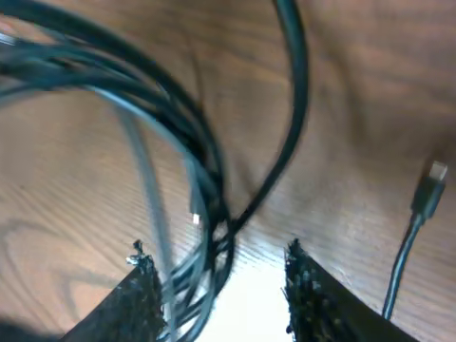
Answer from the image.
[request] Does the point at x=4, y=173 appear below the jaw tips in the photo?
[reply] No.
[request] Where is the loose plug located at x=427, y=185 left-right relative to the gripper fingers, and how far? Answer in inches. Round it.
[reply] Approximately 5 inches right.
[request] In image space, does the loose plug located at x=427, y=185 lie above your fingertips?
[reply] Yes.
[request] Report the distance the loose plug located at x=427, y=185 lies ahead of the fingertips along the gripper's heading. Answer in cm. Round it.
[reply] About 8 centimetres along the axis.
